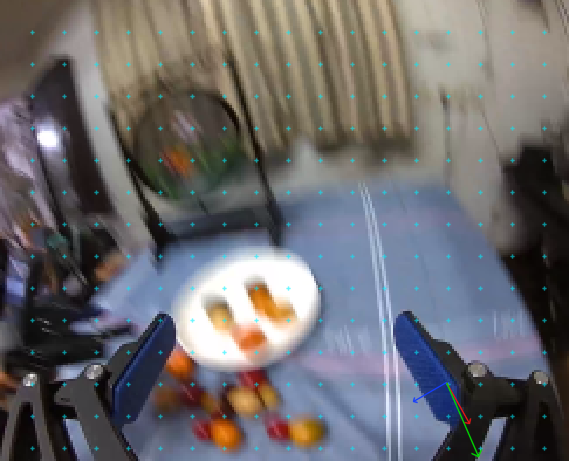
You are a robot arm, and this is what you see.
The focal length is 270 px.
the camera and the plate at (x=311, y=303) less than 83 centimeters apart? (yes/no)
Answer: Yes.
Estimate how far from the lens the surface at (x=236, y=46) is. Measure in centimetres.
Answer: 86.2 centimeters.
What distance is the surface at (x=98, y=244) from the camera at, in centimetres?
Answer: 146.2 centimeters.
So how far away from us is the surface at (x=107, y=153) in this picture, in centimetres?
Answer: 135.8 centimeters.
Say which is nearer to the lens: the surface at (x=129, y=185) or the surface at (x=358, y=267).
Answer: The surface at (x=358, y=267).
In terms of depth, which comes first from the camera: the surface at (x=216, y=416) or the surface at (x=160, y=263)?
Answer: The surface at (x=216, y=416).
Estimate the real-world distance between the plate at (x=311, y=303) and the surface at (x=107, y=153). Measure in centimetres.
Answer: 164.3 centimeters.
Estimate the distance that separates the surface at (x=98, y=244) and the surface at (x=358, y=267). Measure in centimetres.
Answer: 171.5 centimeters.
